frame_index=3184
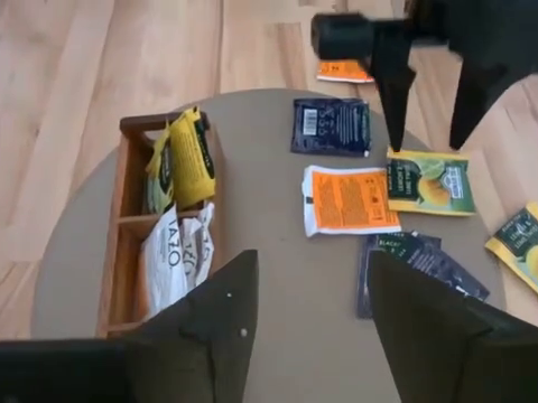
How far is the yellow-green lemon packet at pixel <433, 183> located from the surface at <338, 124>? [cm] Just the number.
10.5
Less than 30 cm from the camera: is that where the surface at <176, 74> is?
No.
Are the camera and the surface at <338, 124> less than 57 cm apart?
Yes.
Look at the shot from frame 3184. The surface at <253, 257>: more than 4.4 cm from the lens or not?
Yes.
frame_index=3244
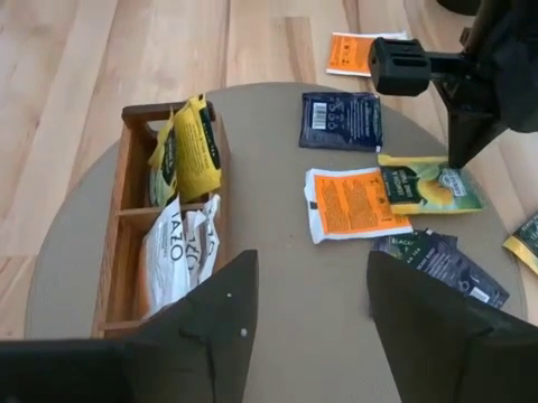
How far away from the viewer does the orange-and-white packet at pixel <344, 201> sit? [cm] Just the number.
29.9
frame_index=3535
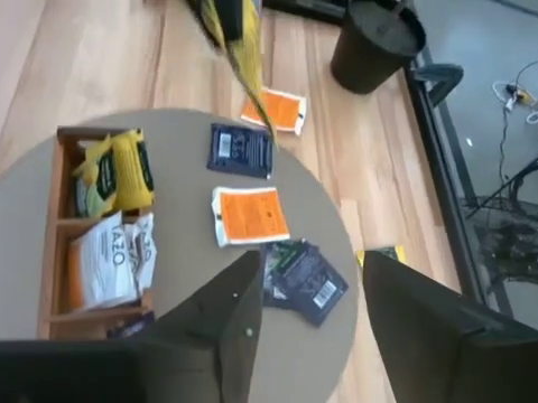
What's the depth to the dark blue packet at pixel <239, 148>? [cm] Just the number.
43.3
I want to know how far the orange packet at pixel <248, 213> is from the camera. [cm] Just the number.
40.0
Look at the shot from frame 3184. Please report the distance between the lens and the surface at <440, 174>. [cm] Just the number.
32.0
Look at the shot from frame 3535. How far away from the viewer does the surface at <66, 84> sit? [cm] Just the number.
41.2
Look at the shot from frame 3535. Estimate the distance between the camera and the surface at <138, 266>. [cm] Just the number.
28.3
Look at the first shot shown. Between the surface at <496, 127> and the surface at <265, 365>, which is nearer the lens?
surface at <265, 365>
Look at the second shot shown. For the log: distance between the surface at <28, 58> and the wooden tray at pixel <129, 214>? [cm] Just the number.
28.3
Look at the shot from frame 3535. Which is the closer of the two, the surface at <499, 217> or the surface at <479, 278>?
surface at <479, 278>
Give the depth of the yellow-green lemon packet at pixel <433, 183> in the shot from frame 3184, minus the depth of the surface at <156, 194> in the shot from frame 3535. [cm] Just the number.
-6.9
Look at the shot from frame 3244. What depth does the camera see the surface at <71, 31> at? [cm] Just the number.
42.6
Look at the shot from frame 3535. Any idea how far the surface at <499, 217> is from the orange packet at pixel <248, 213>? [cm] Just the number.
112.9
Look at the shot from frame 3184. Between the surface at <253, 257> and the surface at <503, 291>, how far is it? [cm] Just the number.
26.7
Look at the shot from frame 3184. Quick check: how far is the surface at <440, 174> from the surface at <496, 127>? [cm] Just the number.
9.2
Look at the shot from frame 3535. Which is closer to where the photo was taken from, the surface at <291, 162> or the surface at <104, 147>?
surface at <104, 147>
